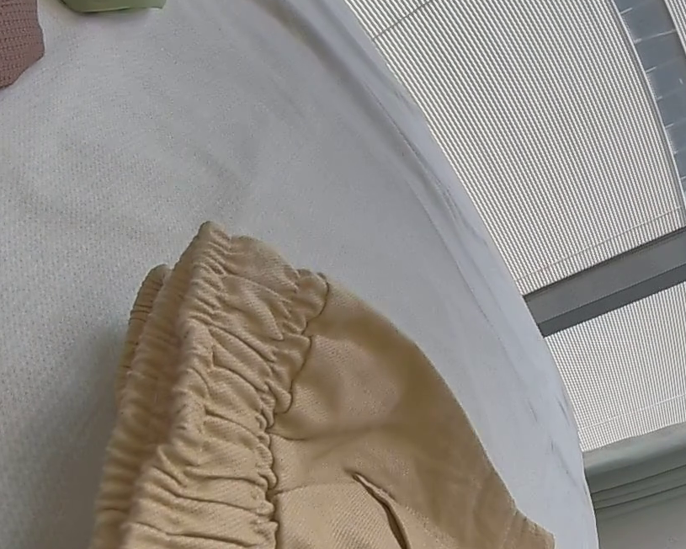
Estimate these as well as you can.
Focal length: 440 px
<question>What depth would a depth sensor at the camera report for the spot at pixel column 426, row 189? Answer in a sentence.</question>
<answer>The range from the camera to the spot at pixel column 426, row 189 is 57 centimeters.</answer>
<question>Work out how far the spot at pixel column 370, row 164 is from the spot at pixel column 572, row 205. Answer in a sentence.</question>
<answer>The actual distance between the spot at pixel column 370, row 164 and the spot at pixel column 572, row 205 is close to 111 centimeters.</answer>
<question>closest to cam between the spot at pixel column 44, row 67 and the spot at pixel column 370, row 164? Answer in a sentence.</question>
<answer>In the depth comparison of the spot at pixel column 44, row 67 and the spot at pixel column 370, row 164, the closer one is the spot at pixel column 44, row 67.</answer>
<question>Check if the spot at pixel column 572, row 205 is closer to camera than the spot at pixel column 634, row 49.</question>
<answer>No</answer>
